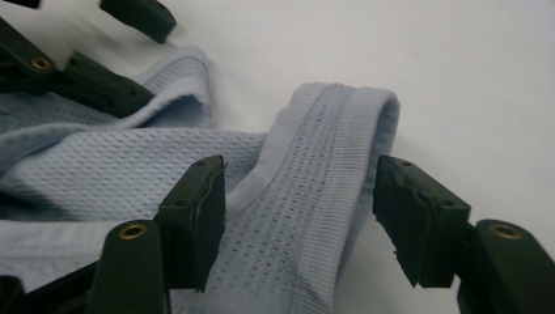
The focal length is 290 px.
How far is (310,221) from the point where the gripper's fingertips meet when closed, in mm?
21

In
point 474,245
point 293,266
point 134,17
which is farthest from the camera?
point 134,17

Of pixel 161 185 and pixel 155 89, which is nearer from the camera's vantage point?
pixel 161 185

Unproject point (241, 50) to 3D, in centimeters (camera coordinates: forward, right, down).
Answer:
(18.7, -2.3, -7.0)

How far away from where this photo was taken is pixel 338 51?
0.601 feet

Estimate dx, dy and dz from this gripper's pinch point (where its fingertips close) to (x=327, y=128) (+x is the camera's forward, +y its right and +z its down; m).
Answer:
(0.017, 0.014, -0.019)

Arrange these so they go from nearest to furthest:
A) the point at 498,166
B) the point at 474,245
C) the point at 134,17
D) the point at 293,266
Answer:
the point at 474,245 → the point at 293,266 → the point at 498,166 → the point at 134,17

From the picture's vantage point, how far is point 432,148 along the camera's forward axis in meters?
0.151

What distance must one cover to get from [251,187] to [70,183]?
0.070m

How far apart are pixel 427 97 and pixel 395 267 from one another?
0.325 feet

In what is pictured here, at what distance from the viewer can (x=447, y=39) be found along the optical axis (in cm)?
18.5

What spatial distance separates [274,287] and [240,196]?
0.034 m

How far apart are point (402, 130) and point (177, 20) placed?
0.555ft

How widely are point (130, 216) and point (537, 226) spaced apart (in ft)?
0.590

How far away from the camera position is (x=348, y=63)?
7.03 inches

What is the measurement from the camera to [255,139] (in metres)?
0.131

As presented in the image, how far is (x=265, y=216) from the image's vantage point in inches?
4.11

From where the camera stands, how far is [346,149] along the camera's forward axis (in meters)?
0.108

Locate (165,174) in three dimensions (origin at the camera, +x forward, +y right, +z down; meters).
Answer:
(0.114, -0.045, 0.007)

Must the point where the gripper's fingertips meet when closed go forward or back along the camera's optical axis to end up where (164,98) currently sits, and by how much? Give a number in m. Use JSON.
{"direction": "forward", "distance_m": 0.034}

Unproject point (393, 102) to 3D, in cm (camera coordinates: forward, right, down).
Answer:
(11.3, 4.6, -2.2)

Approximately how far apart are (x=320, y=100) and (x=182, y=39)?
12.1 centimetres

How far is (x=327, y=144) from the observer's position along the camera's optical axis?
12.7cm

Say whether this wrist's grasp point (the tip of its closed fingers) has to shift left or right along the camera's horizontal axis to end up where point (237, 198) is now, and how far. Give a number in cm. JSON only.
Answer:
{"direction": "left", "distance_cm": 2.4}

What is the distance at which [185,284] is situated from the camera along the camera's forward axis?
0.227 feet

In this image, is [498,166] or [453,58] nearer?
[498,166]

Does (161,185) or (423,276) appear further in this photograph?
(161,185)
